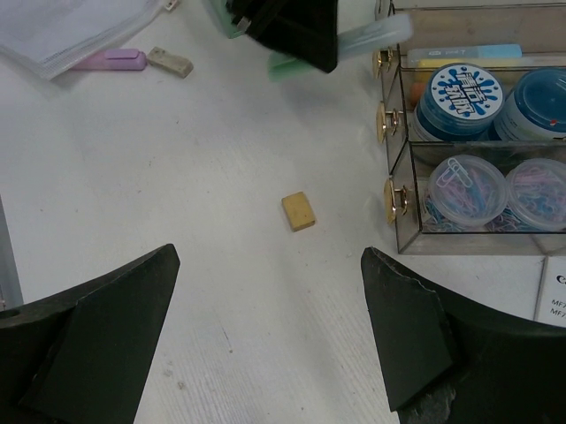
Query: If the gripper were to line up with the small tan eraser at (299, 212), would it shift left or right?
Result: Right
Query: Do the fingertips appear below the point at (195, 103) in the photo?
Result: Yes
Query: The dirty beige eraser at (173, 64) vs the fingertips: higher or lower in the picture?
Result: Higher
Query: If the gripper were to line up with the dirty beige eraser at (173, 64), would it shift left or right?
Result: Left
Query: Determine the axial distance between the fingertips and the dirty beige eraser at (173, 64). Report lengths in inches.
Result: 12.2 inches
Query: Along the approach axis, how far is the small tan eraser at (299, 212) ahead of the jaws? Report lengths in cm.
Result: 12.5 centimetres
